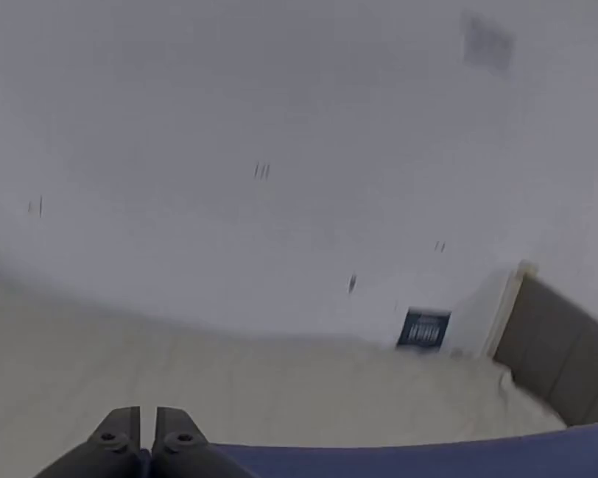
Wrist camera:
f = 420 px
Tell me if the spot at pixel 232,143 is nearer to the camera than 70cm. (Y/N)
N

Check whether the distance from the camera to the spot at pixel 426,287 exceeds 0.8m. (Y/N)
Y

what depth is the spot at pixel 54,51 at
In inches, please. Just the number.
36.7

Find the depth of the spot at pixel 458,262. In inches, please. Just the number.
52.6

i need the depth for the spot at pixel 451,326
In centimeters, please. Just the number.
139.7

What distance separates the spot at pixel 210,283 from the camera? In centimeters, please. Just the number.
118.9

